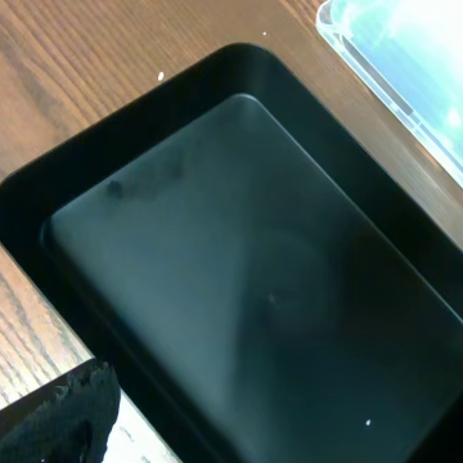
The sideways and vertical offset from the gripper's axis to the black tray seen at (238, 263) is 0.034m to the left and 0.058m down.
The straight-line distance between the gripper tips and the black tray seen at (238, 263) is 0.167m.
